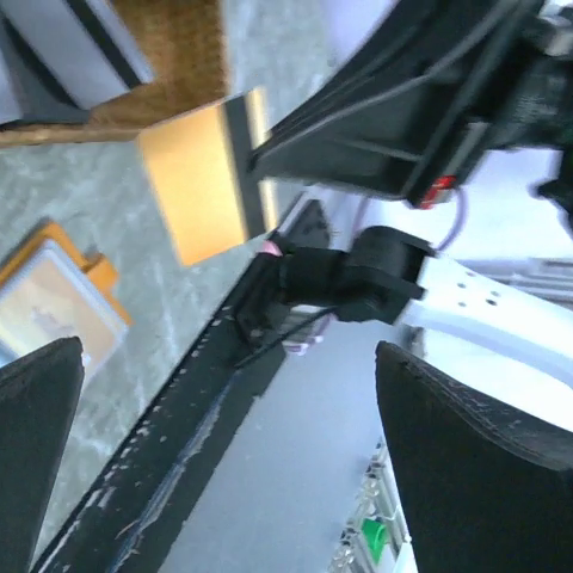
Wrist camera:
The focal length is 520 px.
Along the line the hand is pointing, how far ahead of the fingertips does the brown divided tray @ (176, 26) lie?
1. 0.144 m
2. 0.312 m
2
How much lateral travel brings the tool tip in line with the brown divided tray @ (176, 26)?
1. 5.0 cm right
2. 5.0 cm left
2
